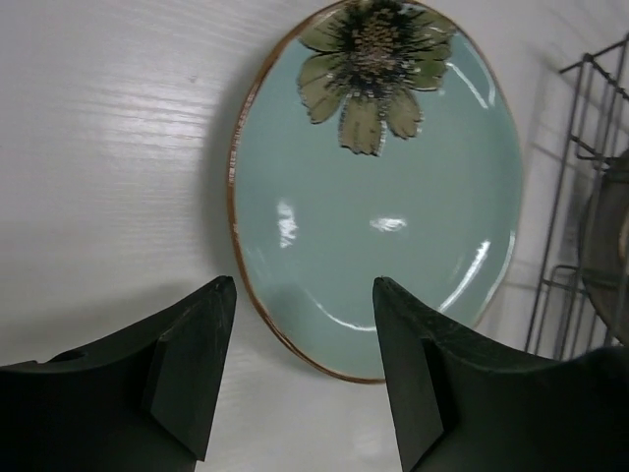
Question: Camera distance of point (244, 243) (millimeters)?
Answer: Estimated at 160 millimeters.

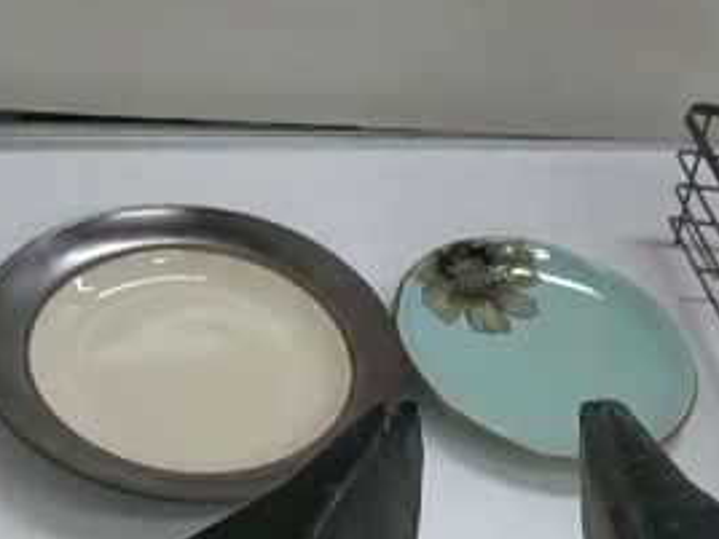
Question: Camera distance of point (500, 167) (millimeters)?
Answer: Estimated at 834 millimeters.

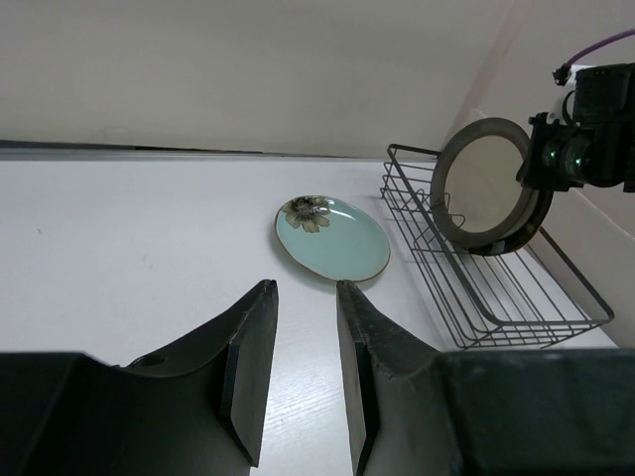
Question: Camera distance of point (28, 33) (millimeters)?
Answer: Estimated at 509 millimeters.

